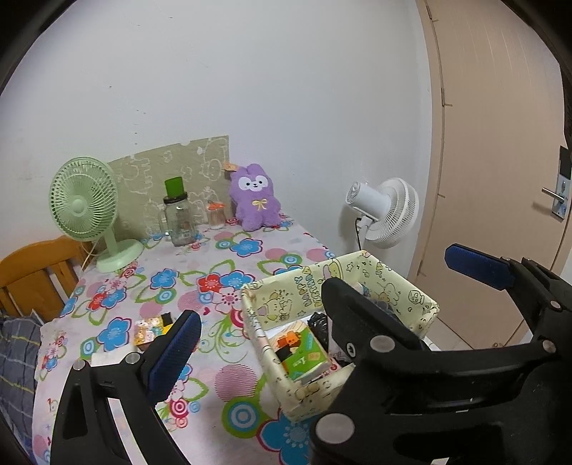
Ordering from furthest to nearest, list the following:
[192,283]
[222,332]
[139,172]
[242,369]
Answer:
1. [139,172]
2. [192,283]
3. [222,332]
4. [242,369]

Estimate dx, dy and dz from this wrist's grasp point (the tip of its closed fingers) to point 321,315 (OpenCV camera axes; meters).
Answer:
(0.043, 0.050, 0.144)

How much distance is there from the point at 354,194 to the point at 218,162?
479 millimetres

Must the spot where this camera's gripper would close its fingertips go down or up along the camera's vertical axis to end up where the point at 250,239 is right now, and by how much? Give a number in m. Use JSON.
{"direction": "up", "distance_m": 0.062}

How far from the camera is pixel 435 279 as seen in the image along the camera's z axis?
111.2 cm

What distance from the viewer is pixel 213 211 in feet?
2.041

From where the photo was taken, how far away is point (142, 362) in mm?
64

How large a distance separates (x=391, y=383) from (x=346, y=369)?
130 mm

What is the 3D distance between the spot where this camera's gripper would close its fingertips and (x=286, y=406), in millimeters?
107

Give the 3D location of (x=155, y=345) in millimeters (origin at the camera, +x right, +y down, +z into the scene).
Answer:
(-57, 41, 75)

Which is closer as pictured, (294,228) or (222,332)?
(222,332)

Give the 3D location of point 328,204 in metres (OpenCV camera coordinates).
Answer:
(0.163, -0.188, 0.878)

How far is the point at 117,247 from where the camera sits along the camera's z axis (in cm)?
50.7

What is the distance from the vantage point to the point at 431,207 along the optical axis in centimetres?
103.7

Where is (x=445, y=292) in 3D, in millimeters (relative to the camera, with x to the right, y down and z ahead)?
(930, 251, 1048)

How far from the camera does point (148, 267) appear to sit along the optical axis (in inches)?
18.65

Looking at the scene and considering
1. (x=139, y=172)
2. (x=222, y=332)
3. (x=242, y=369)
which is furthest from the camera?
(x=139, y=172)

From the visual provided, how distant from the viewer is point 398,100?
763 millimetres

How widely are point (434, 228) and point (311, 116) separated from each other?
904 millimetres

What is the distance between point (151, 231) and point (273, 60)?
0.712 m

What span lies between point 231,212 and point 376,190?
575 millimetres

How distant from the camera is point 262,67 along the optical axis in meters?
0.535

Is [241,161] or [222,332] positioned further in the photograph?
[241,161]

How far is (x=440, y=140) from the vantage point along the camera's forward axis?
831mm

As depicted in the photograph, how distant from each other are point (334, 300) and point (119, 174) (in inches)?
29.18

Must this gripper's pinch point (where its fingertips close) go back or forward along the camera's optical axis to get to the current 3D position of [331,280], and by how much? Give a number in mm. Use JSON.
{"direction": "back", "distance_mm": 38}

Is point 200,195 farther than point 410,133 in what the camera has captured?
No
